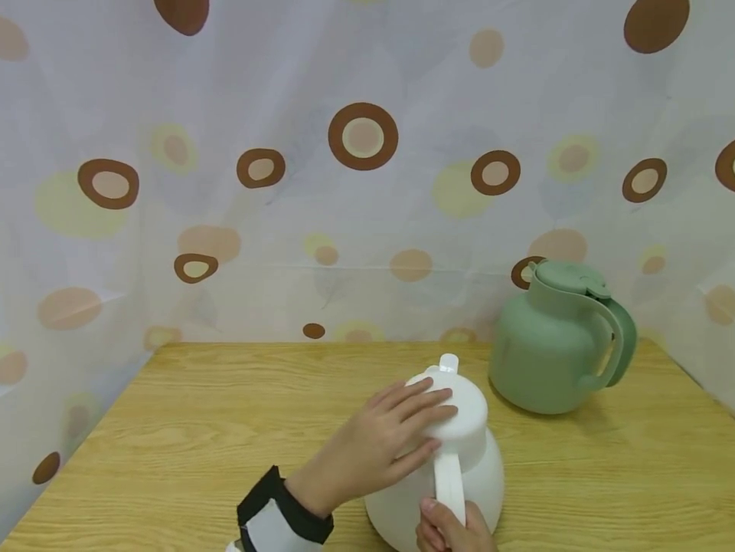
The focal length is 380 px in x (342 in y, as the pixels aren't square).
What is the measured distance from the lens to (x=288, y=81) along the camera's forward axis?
504 mm

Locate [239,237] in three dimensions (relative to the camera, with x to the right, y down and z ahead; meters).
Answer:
(-0.212, -0.070, 0.645)

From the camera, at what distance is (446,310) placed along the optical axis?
0.714m

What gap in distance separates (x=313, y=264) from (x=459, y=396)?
0.386m

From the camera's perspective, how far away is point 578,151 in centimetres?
54.8

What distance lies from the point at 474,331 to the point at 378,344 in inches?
7.52

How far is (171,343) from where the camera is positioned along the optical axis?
77.3 cm

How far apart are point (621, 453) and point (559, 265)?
31.0cm

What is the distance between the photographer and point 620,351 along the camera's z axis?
450 mm

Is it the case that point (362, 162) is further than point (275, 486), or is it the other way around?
point (362, 162)

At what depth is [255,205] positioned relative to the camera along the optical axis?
0.614m

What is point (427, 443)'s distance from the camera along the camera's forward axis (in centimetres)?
33.9

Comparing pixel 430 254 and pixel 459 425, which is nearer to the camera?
pixel 459 425

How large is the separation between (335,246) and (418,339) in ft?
0.901

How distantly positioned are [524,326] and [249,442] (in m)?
0.445

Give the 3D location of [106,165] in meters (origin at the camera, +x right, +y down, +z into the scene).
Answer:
(-0.336, -0.158, 0.509)

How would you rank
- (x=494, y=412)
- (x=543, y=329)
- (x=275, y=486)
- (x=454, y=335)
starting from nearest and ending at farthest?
(x=275, y=486), (x=543, y=329), (x=494, y=412), (x=454, y=335)

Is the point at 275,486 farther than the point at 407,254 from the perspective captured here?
No

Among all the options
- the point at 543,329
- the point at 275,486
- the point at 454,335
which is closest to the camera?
the point at 275,486

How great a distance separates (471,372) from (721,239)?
1.532ft

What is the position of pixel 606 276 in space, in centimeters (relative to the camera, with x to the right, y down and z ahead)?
(43.8, 0.0, 67.1)

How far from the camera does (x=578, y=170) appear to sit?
561mm

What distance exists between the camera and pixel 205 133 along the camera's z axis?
53.2 centimetres
